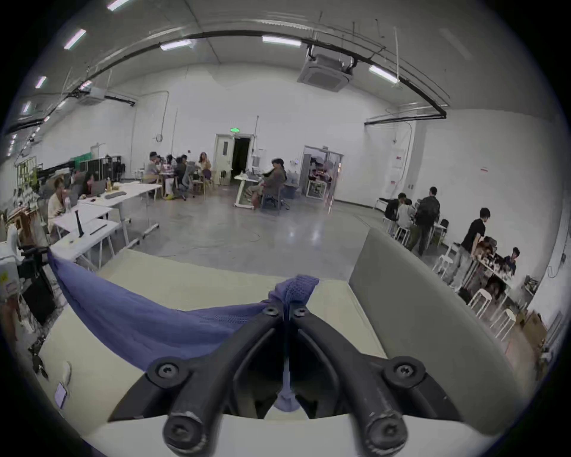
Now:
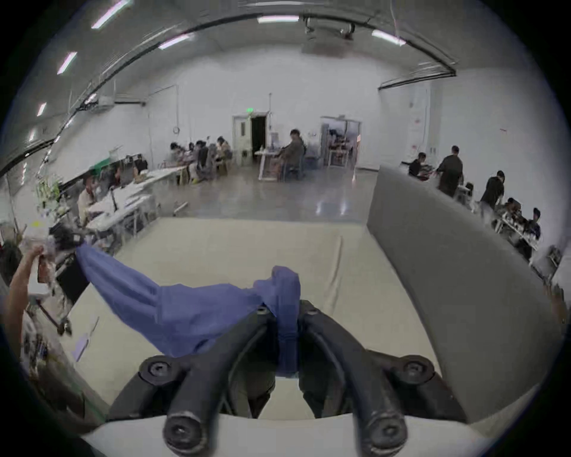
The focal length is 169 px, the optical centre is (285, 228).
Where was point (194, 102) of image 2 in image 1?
[182, 112]
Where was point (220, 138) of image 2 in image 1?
[203, 154]
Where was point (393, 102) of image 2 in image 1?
[377, 137]
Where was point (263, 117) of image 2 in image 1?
[247, 139]
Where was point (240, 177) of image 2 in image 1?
[216, 199]
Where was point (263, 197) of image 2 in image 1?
[238, 227]
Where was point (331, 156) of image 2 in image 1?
[309, 186]
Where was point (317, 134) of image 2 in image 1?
[298, 163]
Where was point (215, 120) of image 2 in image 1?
[199, 134]
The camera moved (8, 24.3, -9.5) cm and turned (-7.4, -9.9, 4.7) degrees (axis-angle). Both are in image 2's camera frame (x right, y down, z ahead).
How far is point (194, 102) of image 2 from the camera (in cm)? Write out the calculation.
In image 1: (182, 112)
Lens distortion: too large to triangulate
Depth by eye ~ 511.0 cm
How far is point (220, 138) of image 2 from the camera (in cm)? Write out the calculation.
In image 1: (203, 154)
Lens distortion: too large to triangulate
Depth by eye ~ 485.7 cm
